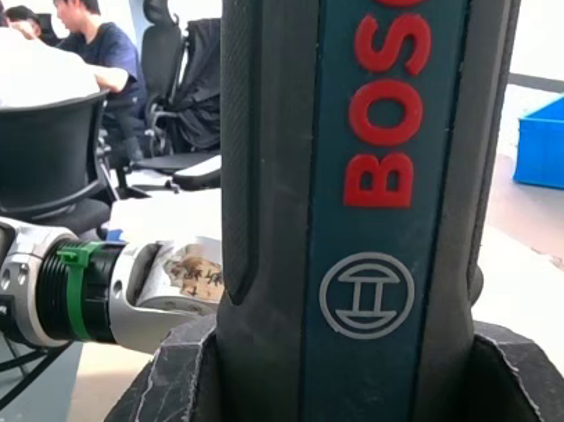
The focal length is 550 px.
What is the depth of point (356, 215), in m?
0.063
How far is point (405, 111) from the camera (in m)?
0.060
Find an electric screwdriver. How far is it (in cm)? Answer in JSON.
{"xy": [363, 61], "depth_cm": 5.8}
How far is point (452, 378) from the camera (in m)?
0.075
